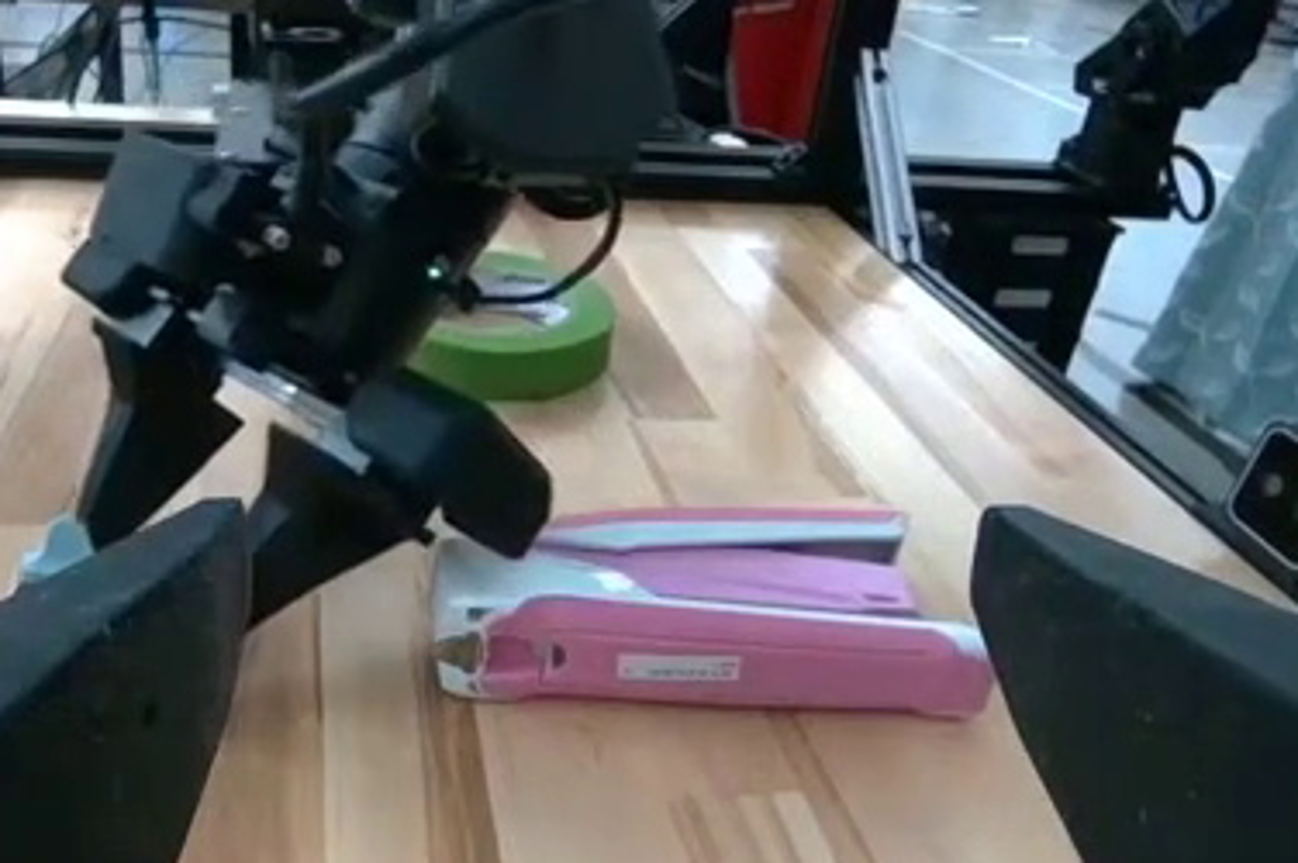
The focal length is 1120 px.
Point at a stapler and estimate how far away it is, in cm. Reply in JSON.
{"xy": [692, 609], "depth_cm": 33.2}
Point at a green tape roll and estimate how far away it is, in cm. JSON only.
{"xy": [522, 353], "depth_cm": 50.3}
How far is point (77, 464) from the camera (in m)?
0.43
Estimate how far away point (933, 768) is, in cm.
33.1
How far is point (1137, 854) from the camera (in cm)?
8.5
